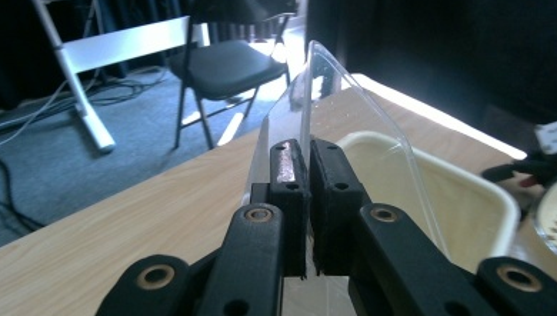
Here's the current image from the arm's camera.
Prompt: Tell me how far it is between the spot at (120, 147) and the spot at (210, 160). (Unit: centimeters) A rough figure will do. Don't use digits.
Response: One hundred sixteen centimetres.

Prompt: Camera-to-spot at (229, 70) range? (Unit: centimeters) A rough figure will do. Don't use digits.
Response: One hundred fourteen centimetres.

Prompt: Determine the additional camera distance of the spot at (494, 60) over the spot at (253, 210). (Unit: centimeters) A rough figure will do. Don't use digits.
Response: One hundred eleven centimetres.

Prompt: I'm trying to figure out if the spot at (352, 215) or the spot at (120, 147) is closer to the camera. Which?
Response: The spot at (352, 215).

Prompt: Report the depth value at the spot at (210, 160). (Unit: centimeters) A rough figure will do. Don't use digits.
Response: Fifty-one centimetres.

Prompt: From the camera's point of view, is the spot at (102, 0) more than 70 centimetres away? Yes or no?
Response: Yes.

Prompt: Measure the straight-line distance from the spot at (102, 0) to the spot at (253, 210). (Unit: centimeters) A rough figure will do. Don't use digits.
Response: Two hundred two centimetres.

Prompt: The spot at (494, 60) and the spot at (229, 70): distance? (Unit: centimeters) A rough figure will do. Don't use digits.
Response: One hundred one centimetres.

